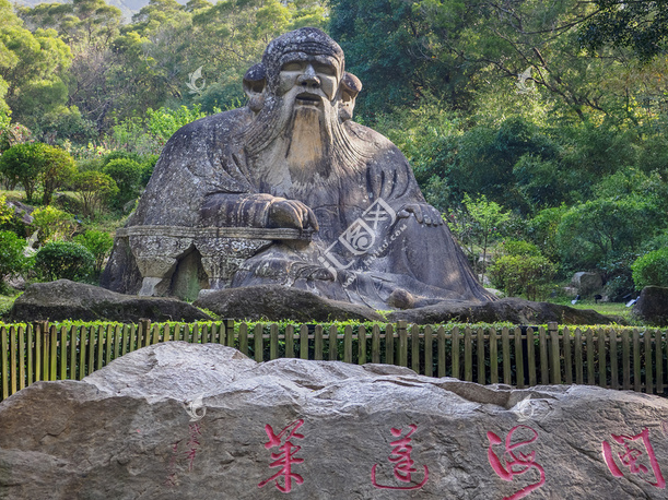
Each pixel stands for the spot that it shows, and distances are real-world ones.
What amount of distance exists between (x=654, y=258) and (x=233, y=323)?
1023 centimetres

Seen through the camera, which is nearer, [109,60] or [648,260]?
[648,260]

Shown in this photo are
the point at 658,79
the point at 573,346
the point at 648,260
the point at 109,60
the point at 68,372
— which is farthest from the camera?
the point at 109,60

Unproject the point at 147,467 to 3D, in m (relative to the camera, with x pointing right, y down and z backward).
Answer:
(-0.66, 0.78, -2.96)

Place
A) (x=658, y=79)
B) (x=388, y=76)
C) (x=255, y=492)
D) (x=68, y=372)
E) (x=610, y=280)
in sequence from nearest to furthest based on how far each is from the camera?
(x=255, y=492) < (x=68, y=372) < (x=610, y=280) < (x=658, y=79) < (x=388, y=76)

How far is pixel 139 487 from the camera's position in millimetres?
2927

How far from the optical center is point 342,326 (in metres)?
7.22

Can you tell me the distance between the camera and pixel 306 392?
125 inches

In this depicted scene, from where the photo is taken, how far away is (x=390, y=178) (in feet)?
35.0

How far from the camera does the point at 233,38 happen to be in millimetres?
40822

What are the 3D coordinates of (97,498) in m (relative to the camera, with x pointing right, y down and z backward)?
(-0.83, 0.87, -2.92)

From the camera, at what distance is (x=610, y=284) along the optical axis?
17.1m

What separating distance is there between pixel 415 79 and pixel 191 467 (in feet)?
83.8

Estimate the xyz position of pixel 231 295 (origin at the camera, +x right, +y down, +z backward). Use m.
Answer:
(-0.98, 0.43, -7.88)

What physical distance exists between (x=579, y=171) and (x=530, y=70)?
5.63 m

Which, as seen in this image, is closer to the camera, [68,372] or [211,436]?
[211,436]

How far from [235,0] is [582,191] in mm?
25590

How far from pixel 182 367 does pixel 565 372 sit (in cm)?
490

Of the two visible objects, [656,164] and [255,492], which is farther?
[656,164]

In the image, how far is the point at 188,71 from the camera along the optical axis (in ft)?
132

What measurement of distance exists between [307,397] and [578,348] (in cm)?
499

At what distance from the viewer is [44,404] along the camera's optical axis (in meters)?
3.11

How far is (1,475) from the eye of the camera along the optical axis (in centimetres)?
296
